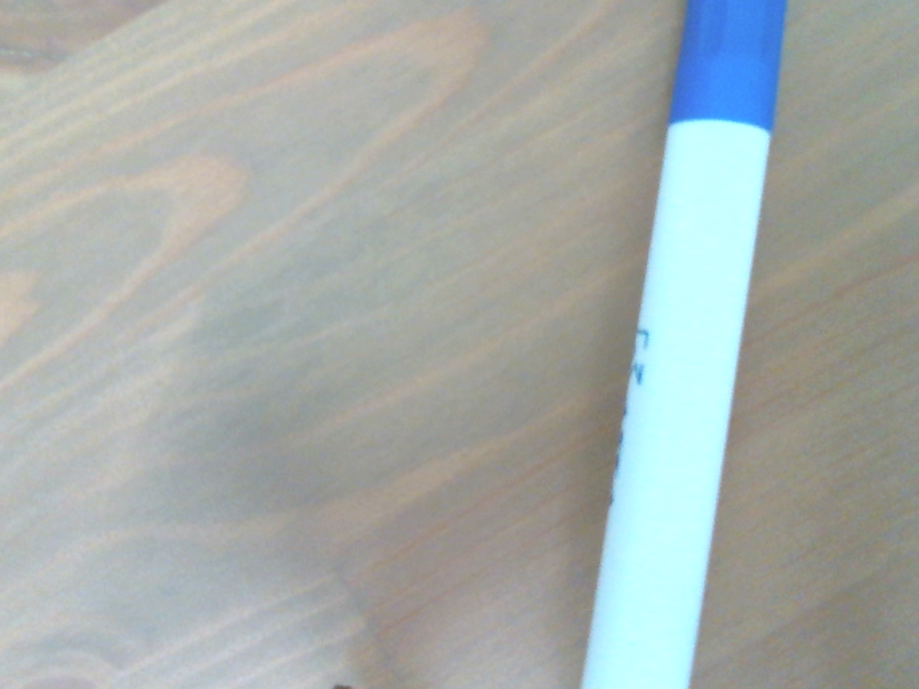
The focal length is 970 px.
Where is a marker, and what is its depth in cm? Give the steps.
Pixel: (650, 592)
Edges: (643, 297), (742, 312)
Size in the image = √((742 - 643)² + (312 - 297)²) = 100 px
True size ≈ 1.4 cm
Depth = focal length × true size / size in the image = 970 × 1.4 / 100 = 13.6 cm
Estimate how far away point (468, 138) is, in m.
0.16
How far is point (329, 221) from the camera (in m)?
0.16
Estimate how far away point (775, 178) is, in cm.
15.3
